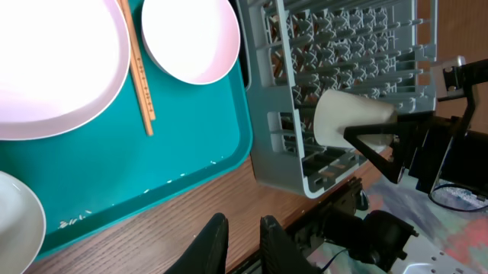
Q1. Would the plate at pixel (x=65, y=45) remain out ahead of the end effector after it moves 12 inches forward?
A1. No.

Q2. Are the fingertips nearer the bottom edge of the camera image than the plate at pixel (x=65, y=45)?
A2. Yes.

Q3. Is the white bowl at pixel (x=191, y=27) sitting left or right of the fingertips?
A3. Left.

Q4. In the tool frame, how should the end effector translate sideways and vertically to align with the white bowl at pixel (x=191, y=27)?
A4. Left by 6.8 centimetres; up by 6.1 centimetres.

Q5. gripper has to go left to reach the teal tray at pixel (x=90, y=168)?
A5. Yes.

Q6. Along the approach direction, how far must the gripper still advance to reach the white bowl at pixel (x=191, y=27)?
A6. 27.2 centimetres.

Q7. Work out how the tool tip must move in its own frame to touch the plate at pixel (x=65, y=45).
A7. Left by 17.9 centimetres; up by 4.8 centimetres; forward by 18.9 centimetres.

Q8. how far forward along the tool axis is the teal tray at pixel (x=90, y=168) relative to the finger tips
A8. 15.8 centimetres.

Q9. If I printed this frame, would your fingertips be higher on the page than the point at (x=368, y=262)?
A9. Yes.

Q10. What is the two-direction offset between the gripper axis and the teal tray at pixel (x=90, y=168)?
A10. Left by 17.1 centimetres; down by 7.8 centimetres.

